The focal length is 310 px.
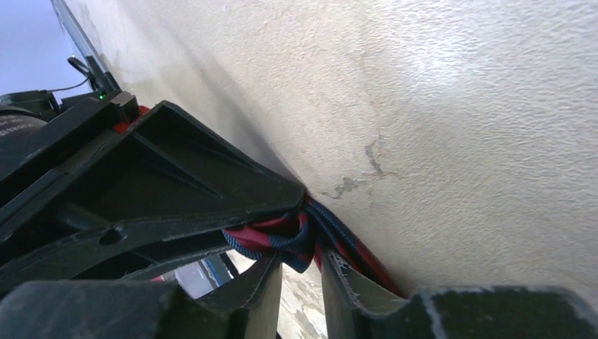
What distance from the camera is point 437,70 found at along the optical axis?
0.079m

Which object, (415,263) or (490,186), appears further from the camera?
(415,263)

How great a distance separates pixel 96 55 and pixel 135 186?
0.495m

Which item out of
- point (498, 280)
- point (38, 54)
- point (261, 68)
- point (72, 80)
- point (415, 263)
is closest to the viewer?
point (498, 280)

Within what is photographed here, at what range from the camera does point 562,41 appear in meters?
0.058

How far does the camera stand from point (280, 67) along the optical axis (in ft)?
0.426

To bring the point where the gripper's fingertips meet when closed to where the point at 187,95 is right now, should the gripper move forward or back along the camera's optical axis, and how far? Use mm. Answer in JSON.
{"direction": "forward", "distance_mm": 86}

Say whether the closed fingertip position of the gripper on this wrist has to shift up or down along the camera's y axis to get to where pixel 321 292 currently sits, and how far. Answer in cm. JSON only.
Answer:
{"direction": "down", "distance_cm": 3.7}

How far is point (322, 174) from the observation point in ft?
0.449

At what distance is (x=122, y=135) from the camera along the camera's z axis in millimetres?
130

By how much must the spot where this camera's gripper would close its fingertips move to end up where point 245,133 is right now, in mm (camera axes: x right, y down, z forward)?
(-32, -60, 35)

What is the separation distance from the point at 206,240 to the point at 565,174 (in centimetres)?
13.8

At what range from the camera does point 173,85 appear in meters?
0.249

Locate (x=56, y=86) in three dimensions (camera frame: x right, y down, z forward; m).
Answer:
(-0.573, -0.201, 0.698)

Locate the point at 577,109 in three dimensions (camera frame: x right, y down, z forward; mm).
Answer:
(55, -13, 61)

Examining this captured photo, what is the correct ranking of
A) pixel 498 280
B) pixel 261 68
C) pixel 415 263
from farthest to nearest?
pixel 261 68
pixel 415 263
pixel 498 280

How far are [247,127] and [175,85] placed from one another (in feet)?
0.363

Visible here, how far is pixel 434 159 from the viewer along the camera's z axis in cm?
9.0

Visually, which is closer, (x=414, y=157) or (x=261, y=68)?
(x=414, y=157)

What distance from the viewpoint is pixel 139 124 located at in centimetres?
13.4

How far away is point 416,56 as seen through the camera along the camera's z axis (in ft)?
0.269

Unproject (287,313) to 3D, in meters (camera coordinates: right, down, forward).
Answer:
(-0.014, 0.117, 0.255)

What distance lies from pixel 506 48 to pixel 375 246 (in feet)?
0.282

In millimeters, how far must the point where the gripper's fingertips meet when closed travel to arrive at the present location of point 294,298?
101

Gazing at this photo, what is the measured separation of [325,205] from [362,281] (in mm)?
52

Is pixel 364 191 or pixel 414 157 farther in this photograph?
pixel 364 191

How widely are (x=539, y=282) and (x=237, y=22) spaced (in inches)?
5.89
